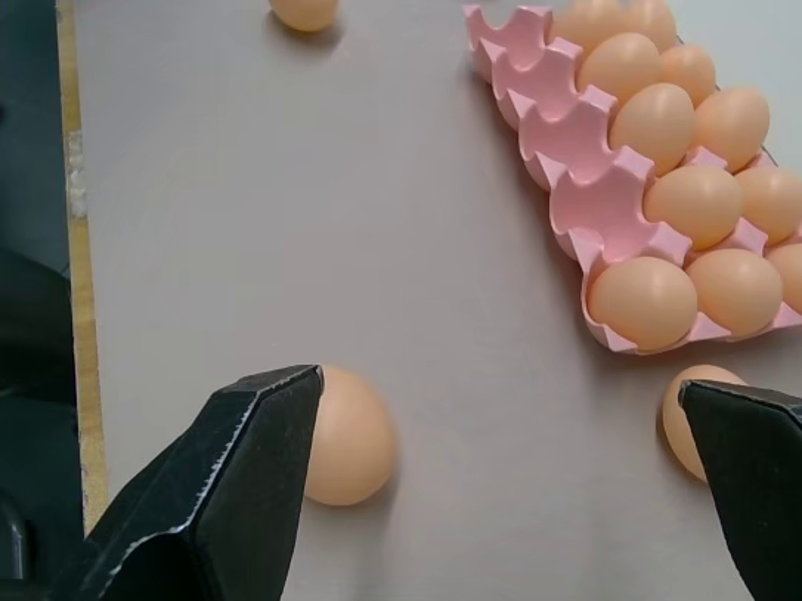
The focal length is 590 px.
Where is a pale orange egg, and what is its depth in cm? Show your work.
Location: (655, 124)
Endpoints: (624, 104), (689, 143)
Apparent span = sqrt((689 - 624)^2 + (143 - 104)^2) = 76 px
True span ≈ 3.7 cm
Depth = focal length * true span / apparent span = 590 * 3.7 / 76 = 28.7 cm
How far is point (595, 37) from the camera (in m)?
0.33
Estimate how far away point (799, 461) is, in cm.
7.1
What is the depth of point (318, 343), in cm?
22.7
